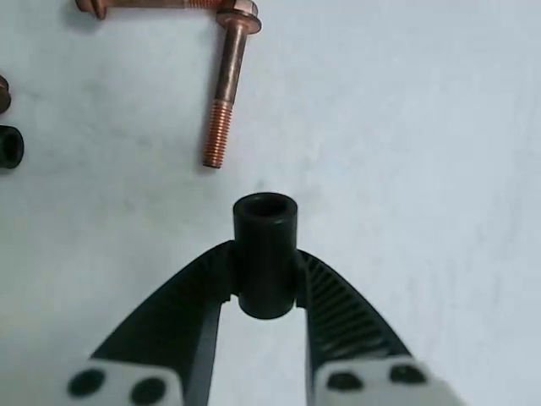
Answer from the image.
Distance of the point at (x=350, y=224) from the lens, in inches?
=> 7.2in.
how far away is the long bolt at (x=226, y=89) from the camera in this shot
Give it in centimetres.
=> 17.1cm.
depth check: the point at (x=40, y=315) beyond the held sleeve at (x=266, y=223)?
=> Yes.
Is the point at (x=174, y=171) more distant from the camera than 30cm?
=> No.
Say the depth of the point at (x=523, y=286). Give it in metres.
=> 0.189m.
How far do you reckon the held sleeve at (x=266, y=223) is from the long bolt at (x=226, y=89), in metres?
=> 0.083m.
